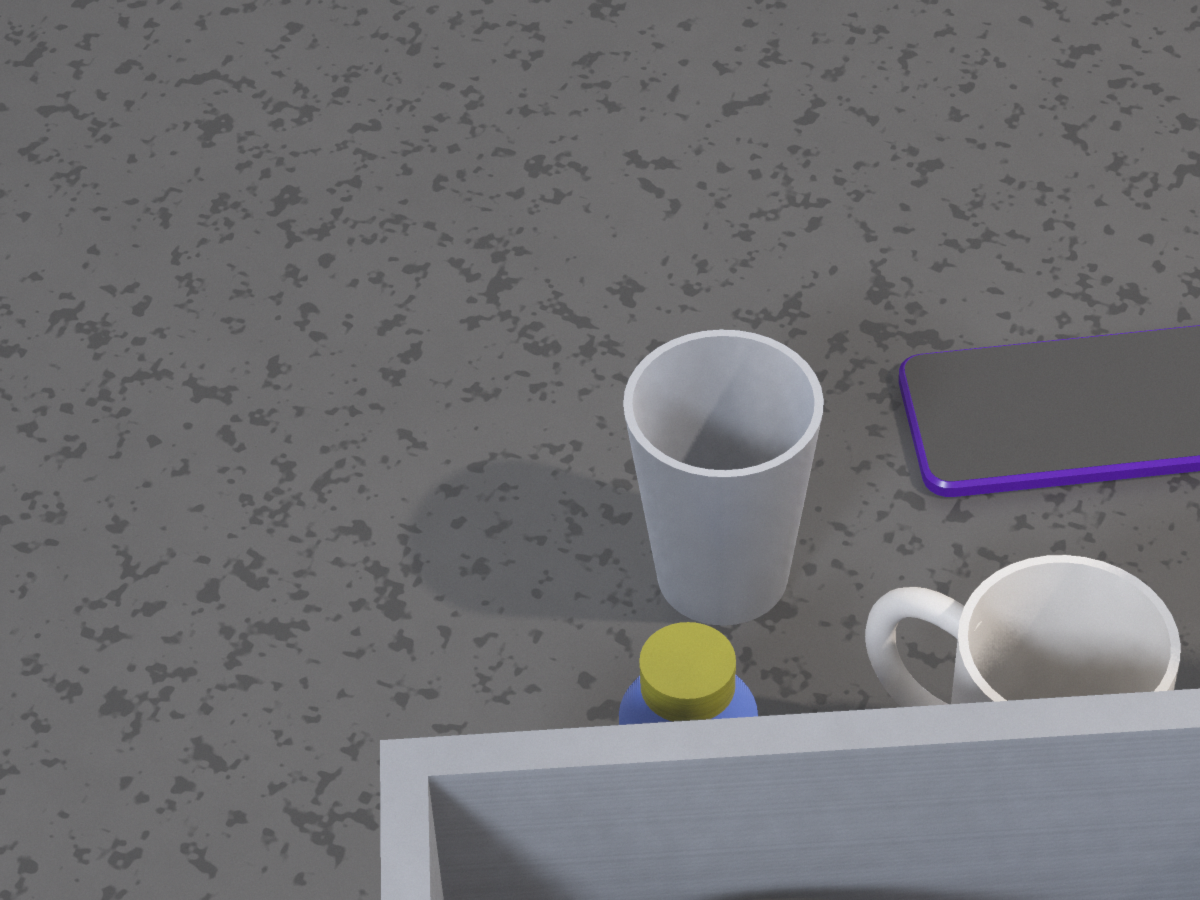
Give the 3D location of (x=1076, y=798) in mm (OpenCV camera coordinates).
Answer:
(143, 105, 871)

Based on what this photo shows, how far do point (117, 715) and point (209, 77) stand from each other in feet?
1.10

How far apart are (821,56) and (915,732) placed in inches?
18.00

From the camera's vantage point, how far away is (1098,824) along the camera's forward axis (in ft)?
2.90

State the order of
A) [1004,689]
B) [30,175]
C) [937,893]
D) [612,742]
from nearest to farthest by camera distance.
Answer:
[612,742]
[937,893]
[1004,689]
[30,175]

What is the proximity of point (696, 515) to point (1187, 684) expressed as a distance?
0.605 ft

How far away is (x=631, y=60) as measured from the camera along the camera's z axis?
1234 millimetres

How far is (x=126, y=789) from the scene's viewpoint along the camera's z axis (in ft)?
3.25

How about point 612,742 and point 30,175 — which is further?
point 30,175

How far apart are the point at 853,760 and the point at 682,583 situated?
0.18m

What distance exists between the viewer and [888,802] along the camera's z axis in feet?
2.85

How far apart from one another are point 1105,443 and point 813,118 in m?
0.21

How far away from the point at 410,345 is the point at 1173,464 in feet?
0.97

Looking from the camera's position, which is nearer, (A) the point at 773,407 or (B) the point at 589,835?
(B) the point at 589,835

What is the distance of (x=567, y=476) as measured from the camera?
1079 mm

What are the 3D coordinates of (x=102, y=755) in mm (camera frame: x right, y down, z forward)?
(-172, 106, 1000)

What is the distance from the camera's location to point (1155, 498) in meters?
1.06

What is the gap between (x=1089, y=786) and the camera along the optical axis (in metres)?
0.87

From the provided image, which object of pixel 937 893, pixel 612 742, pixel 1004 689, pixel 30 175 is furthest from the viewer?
pixel 30 175

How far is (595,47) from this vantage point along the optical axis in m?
1.24

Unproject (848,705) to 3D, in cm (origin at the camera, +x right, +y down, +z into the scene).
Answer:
(8.6, 8.9, 100.5)

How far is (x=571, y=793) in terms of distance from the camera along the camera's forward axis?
0.85m

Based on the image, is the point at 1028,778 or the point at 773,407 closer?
the point at 1028,778
